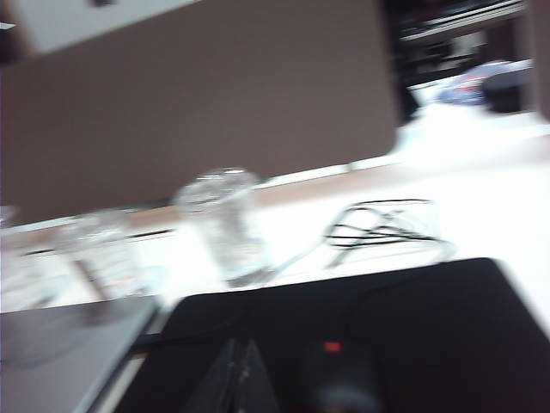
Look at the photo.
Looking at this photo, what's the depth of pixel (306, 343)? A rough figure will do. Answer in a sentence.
The camera is 34 centimetres from pixel (306, 343).
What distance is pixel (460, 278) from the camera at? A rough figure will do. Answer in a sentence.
It's about 37 centimetres away.
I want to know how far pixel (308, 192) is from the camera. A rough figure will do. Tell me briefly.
Close to 69 centimetres.
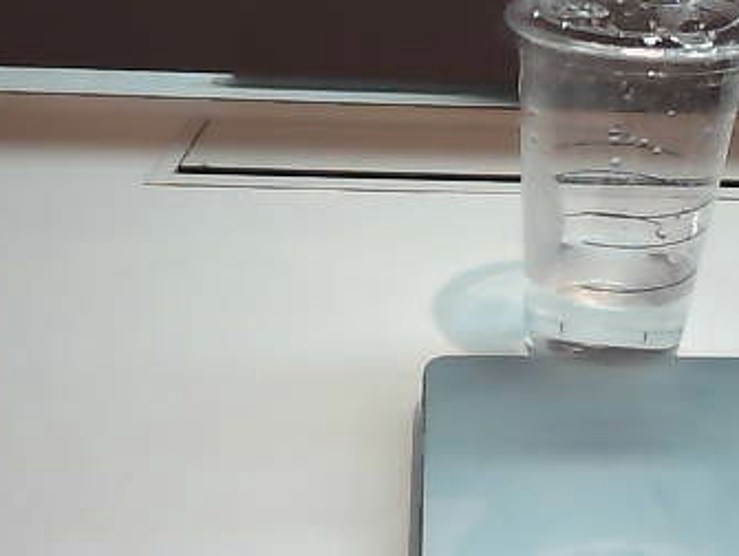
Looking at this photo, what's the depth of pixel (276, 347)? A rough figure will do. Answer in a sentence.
The camera is 43 centimetres from pixel (276, 347).
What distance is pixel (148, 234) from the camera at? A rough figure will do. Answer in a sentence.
It's about 53 centimetres away.
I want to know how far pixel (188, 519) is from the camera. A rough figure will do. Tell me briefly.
Close to 34 centimetres.
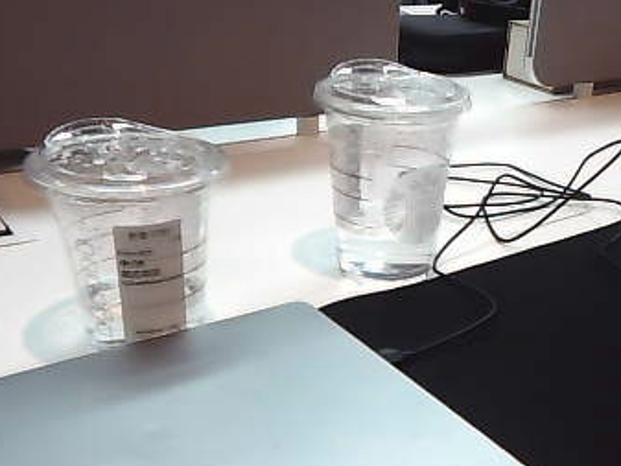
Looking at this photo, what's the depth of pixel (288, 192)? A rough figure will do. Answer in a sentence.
The camera is 71 centimetres from pixel (288, 192).
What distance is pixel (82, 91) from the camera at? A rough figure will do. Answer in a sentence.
It's about 73 centimetres away.
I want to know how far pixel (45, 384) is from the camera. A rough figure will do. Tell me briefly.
Close to 40 centimetres.
